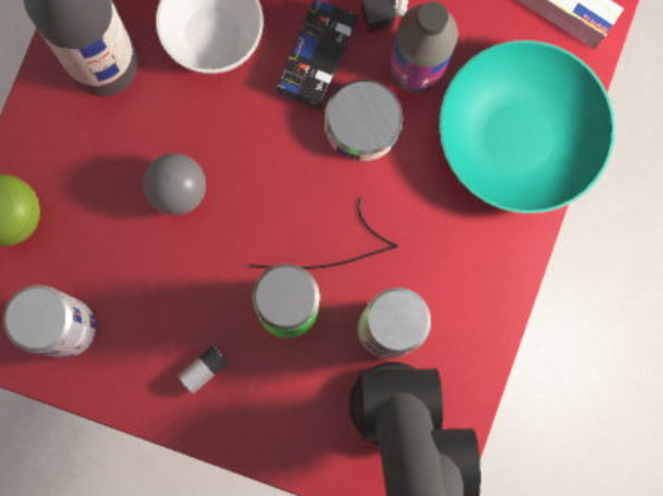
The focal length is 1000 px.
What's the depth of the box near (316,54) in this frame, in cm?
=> roughly 112.1 centimetres
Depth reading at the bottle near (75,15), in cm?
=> roughly 93.5 centimetres
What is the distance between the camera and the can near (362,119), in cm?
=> roughly 110.3 centimetres
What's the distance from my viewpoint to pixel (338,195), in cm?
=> roughly 112.5 centimetres
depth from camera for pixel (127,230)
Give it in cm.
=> roughly 111.2 centimetres
